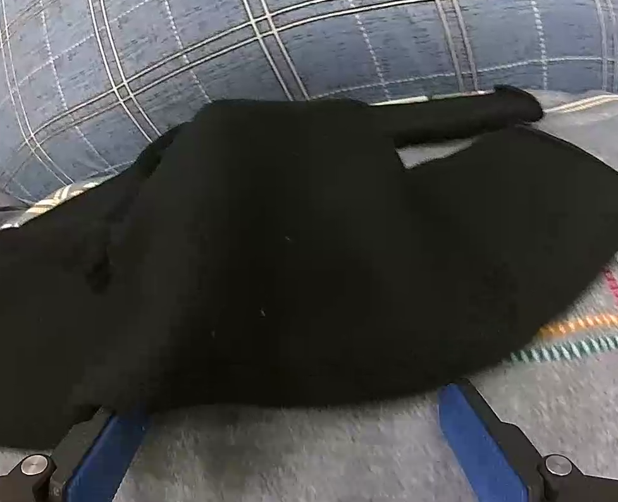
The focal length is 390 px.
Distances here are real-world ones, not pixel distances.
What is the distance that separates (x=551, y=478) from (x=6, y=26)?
59.6 cm

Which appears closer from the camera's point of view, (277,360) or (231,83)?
(277,360)

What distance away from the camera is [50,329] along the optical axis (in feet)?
0.607

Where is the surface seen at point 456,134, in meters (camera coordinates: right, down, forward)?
(0.097, -0.077, 0.237)

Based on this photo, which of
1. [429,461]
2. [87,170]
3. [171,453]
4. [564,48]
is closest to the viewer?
[429,461]

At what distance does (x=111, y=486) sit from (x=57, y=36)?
0.449 meters

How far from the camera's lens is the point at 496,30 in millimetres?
272

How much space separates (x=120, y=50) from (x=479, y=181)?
1.150ft

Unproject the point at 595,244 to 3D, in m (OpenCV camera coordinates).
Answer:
(0.127, -0.005, 0.139)

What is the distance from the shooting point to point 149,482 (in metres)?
0.121

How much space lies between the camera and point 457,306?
13.3 cm

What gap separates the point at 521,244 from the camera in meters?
0.149

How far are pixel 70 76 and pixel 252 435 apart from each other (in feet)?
1.355

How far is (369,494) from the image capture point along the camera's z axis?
0.103 m

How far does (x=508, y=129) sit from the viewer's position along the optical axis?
8.50 inches

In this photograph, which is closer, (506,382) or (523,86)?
(506,382)

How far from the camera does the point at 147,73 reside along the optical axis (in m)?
0.334

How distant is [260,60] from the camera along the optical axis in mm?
321

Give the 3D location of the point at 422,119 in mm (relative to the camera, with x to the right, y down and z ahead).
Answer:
(77, -89, 246)

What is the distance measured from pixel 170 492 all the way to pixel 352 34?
342mm

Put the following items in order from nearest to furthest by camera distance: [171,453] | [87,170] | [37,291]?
[171,453] < [37,291] < [87,170]

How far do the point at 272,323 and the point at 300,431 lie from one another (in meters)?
0.040

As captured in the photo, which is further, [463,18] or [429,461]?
[463,18]
